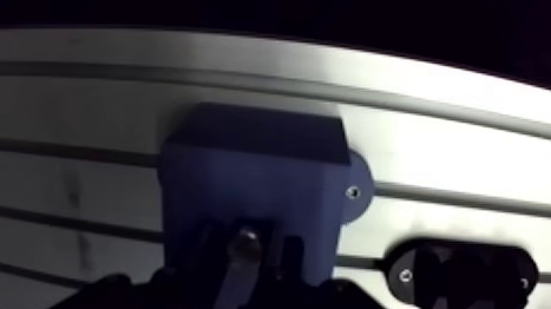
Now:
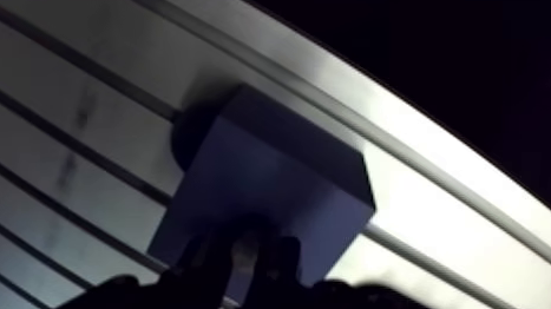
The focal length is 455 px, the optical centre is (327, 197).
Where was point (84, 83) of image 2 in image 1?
[66, 167]
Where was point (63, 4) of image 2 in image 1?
[17, 108]
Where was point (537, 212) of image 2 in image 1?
[545, 102]
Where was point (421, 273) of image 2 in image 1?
[457, 209]
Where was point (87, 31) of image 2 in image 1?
[48, 121]
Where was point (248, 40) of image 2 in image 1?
[186, 62]
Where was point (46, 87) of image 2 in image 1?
[37, 186]
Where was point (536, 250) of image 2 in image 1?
out of view
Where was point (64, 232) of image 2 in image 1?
hidden
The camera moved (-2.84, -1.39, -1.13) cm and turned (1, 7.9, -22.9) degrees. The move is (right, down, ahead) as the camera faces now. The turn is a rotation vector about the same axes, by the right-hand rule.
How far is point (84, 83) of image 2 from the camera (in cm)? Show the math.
In image 1: (66, 167)
Lens distortion: too large to triangulate
Depth ≈ 22.9 cm
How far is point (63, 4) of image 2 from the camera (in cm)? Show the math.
In image 1: (17, 108)
Lens distortion: too large to triangulate
Depth ≈ 20.9 cm
